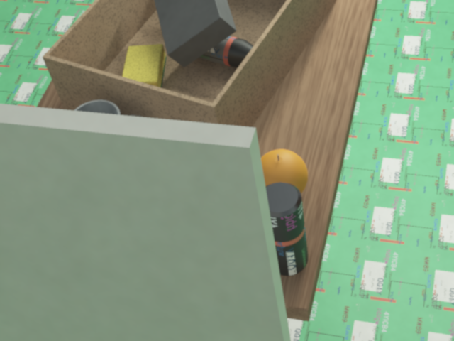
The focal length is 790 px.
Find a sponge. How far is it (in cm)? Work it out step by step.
Pixel: (145, 64)
Edges: (125, 58), (165, 66)
Size in pixels = √((165 - 125)² + (66 - 58)²) = 41 px
Physical size ≈ 6.6 cm
Depth = focal length × physical size / size in pixels = 790 × 6.6 / 41 = 127.2 cm
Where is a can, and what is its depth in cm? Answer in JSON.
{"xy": [288, 226], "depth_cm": 93.1}
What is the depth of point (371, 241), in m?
1.89
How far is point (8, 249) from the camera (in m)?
0.78
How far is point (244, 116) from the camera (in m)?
1.16
